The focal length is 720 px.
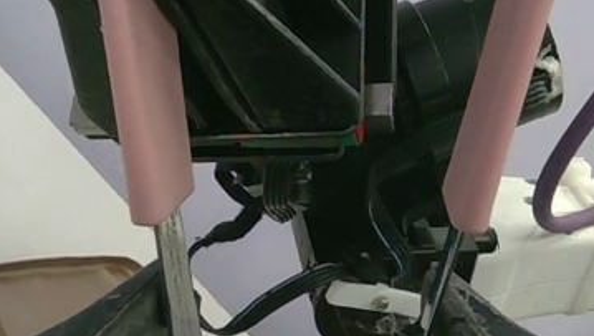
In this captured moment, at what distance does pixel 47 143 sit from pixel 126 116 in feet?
1.947

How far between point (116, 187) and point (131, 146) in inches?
26.45

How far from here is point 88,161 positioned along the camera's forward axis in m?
0.753

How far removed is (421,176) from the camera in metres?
0.275

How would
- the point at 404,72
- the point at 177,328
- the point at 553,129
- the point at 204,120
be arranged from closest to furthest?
the point at 177,328 → the point at 204,120 → the point at 404,72 → the point at 553,129

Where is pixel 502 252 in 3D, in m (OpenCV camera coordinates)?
(0.085, 0.035, 0.292)

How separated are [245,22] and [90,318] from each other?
5.4cm

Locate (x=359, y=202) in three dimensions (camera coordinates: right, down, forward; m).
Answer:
(0.024, 0.013, 0.271)

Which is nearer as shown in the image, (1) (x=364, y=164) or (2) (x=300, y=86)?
(2) (x=300, y=86)

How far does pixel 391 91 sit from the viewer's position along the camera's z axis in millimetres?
176

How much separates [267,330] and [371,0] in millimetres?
625

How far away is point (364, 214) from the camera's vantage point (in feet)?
0.888

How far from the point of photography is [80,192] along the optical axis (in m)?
0.655

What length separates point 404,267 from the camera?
0.269 metres

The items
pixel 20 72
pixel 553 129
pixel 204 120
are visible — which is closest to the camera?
pixel 204 120

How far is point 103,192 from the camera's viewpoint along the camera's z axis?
0.687m

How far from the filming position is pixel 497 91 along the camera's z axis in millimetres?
104

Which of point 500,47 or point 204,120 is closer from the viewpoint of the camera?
point 500,47

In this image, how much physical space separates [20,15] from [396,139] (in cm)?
57.9

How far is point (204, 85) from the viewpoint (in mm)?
145

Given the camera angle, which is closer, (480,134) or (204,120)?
(480,134)

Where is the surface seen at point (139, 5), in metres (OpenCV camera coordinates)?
(-0.024, -0.024, 0.110)

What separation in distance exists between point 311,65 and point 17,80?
676 millimetres
